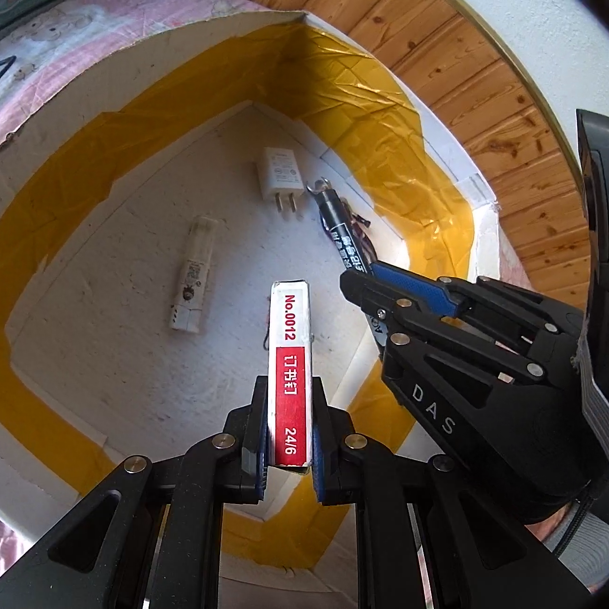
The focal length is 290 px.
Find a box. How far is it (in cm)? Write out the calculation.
Location: (288, 404)
Opposite edges: (268, 374), (311, 374)
Size in the image = 311 - 268 = 43 px
Physical size ≈ 1.4 cm
Depth = focal length * physical size / size in the image = 290 * 1.4 / 43 = 9.4 cm
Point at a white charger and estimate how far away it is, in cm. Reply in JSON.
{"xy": [280, 178], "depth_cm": 20.8}
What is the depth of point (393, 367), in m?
0.094
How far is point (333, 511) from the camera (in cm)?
14.2
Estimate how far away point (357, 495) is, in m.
0.066
